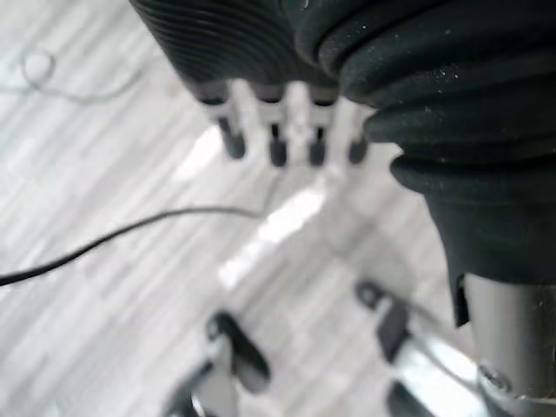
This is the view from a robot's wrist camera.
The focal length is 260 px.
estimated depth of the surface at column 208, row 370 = 40.3 cm
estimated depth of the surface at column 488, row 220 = 9.9 cm
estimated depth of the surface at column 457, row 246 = 11.7 cm
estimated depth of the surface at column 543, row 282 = 10.6 cm
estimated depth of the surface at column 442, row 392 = 28.0 cm
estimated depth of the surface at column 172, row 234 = 63.9 cm
